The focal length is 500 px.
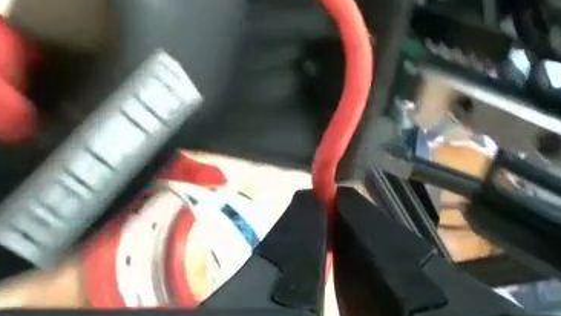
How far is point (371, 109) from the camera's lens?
0.377 ft

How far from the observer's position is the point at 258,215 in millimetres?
262

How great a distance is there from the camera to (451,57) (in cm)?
12.0

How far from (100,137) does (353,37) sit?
0.177 feet

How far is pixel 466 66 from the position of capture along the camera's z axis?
0.118 m

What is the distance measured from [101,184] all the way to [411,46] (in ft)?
0.271

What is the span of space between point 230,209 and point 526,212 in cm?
15.1

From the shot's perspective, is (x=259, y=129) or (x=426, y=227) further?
(x=426, y=227)

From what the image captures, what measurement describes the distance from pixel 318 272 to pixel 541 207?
3.05 inches

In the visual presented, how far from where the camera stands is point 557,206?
0.118 metres

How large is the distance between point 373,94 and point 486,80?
2.7 centimetres

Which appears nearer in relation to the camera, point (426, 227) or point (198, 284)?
point (198, 284)

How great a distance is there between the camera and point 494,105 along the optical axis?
11.0 cm

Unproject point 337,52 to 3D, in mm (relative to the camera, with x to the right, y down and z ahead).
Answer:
(13, -24, 114)

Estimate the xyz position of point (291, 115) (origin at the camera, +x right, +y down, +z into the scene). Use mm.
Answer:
(3, -10, 121)

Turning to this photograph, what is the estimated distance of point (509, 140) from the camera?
0.365ft

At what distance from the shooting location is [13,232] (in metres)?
0.056

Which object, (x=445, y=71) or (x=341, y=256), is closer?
(x=341, y=256)

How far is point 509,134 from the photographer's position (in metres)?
0.111

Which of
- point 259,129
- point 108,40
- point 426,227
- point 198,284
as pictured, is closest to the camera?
point 108,40

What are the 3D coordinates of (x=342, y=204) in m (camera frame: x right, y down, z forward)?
(0.011, 0.008, 0.091)

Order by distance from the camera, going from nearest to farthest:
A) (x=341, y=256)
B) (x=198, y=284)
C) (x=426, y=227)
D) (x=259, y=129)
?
(x=341, y=256) < (x=259, y=129) < (x=198, y=284) < (x=426, y=227)

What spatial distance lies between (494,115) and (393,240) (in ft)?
0.169
